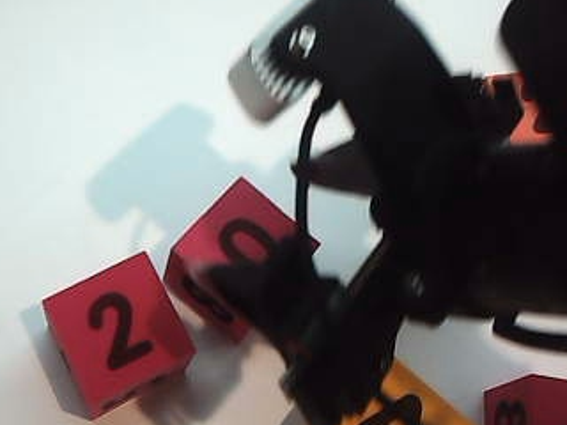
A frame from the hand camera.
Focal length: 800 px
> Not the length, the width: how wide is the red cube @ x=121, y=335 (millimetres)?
50 mm
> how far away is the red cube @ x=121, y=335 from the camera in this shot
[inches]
13.6 in
